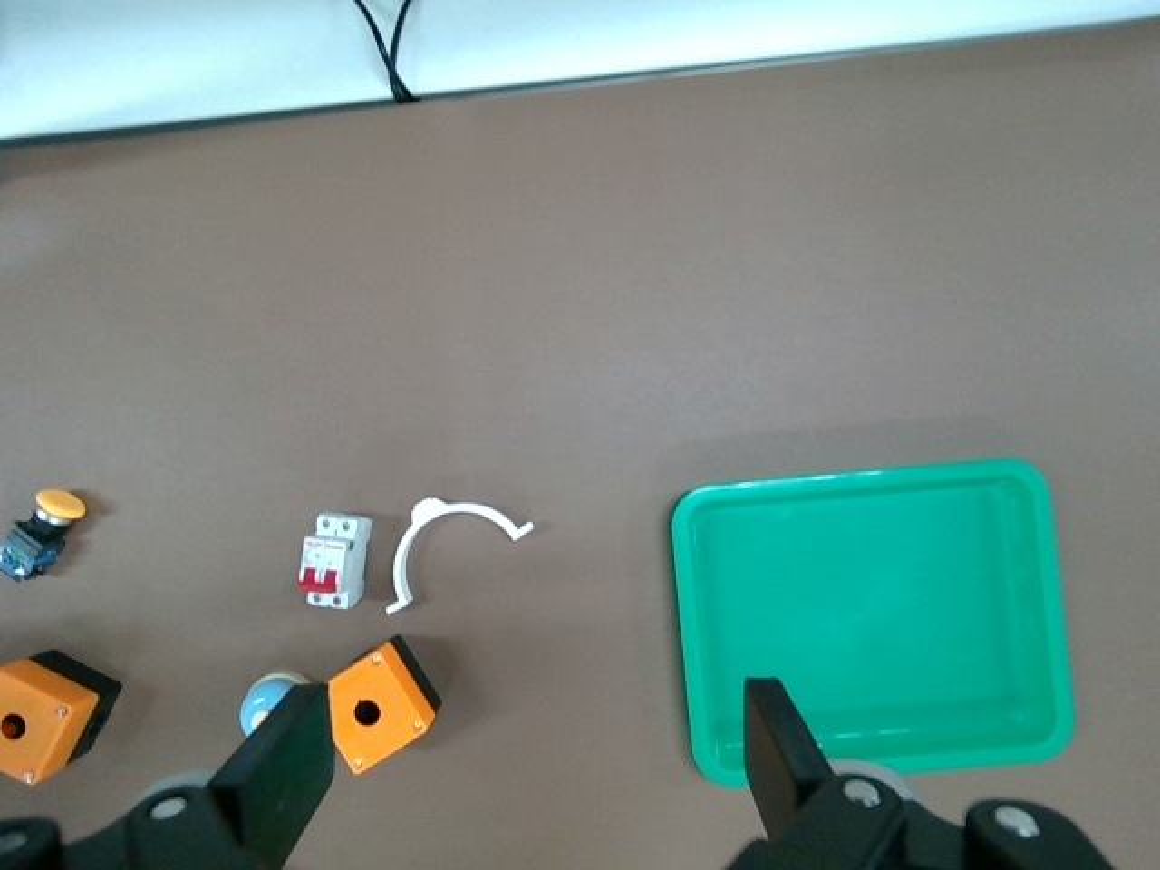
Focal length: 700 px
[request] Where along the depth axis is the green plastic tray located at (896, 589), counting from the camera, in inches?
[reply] 25
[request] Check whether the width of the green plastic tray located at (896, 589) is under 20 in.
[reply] yes
